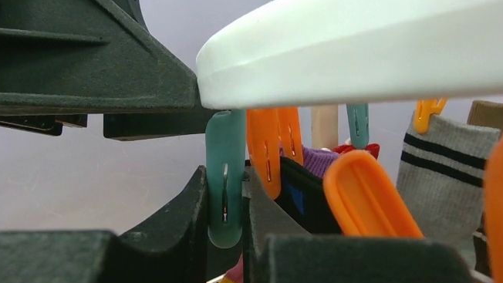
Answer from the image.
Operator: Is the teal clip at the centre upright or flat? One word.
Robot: Upright
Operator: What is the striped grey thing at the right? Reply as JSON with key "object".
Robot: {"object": "sock"}
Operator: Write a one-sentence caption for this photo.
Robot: A gripper reaches in close to colourful clips and hanging fabric items against a pale wall.
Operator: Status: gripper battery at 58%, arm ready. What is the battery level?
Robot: It's at 58%.
